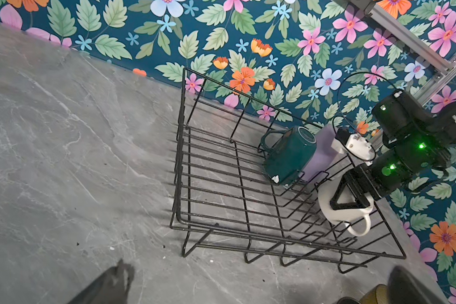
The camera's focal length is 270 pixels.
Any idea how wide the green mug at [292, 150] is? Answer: 11.3 cm
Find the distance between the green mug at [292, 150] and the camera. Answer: 55.2 cm
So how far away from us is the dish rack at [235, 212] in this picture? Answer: 50.5 cm
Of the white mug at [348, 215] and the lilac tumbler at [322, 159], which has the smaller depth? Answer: the white mug
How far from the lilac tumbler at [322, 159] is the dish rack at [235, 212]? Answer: 24.1 cm
